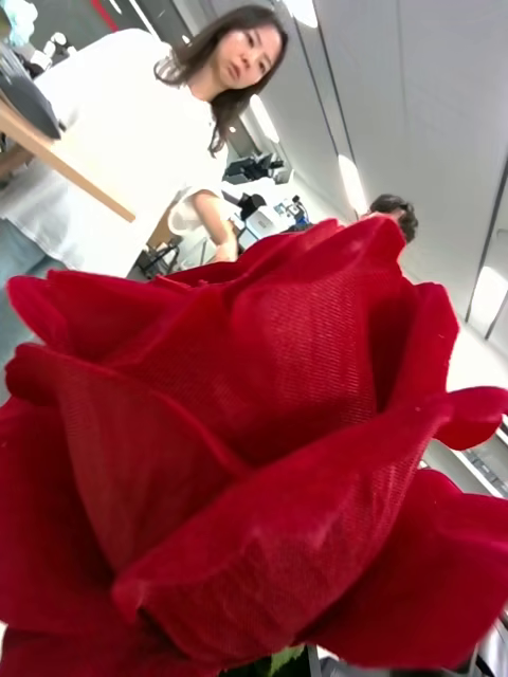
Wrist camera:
1. I need to know: is the point at (467, 249) over 3m from the camera?
yes
2. I need to know: is the point at (401, 108) over 2m from the camera?
yes
3. I need to know: is the point at (417, 72) over 5m from the camera?
no
4. I need to know: is the point at (419, 94) over 2m from the camera?
yes
5. I need to know: is the point at (376, 68) over 6m from the camera?
no
6. I need to know: is the point at (472, 93) over 2m from the camera?
yes
